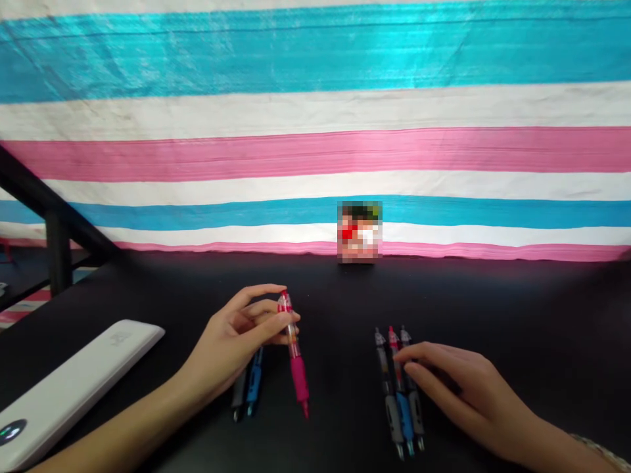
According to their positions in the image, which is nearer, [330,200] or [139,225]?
[330,200]

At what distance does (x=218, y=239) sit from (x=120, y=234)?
20.3cm

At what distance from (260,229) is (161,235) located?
207 mm

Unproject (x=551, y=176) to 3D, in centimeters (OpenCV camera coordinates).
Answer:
(34.7, -11.6, 26.9)

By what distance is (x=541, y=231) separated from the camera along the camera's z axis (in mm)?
346

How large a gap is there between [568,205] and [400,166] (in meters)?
0.289

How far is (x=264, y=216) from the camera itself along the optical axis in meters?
0.395

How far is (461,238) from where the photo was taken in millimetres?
382

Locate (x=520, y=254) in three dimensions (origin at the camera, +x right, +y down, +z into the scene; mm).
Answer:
(425, 49, 392)

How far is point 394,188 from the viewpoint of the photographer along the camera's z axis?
337 millimetres

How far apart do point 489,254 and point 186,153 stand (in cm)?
59.1

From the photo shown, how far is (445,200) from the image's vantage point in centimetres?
33.5

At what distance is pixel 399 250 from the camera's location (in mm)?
430

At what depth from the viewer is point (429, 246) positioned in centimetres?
41.2

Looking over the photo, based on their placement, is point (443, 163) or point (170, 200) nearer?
point (443, 163)

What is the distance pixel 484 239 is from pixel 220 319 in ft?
1.531

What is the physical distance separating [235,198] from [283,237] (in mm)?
138

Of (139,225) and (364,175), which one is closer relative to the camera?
(364,175)

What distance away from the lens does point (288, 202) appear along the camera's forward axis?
1.206ft

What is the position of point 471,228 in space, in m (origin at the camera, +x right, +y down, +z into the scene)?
(0.296, -0.021, 0.362)

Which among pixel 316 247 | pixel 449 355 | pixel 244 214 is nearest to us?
pixel 449 355

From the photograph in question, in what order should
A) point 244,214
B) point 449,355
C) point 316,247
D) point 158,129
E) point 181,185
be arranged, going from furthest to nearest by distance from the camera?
point 316,247
point 244,214
point 181,185
point 158,129
point 449,355

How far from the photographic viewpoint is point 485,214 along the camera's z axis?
13.55 inches
